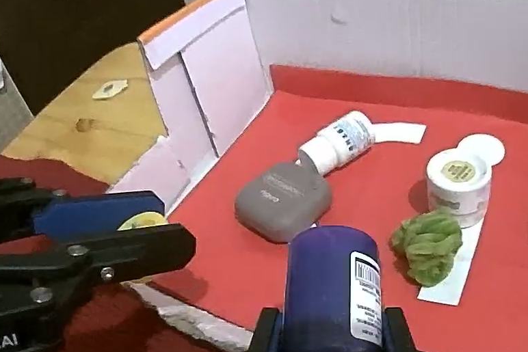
Prompt: With a horizontal ruler's zero at the left edge of the photo, which has the smaller reading, the green scrunchie or the dark blue bottle located at column 330, row 346?
Response: the dark blue bottle

Prompt: Which way would a fan aimed from the dark blue bottle located at column 330, row 346 at the green scrunchie push the air, right or left as seen by the camera?
Response: right

Prompt: After exchanging the positions of the dark blue bottle located at column 330, row 346 and the white bottle located at column 349, row 136, would the camera see the white bottle located at column 349, row 136 as the more distant of the two?
Response: no

Prompt: The white bottle located at column 349, row 136 lands on which side, left or right, if the image is flipped top-to-bottom?
Response: right

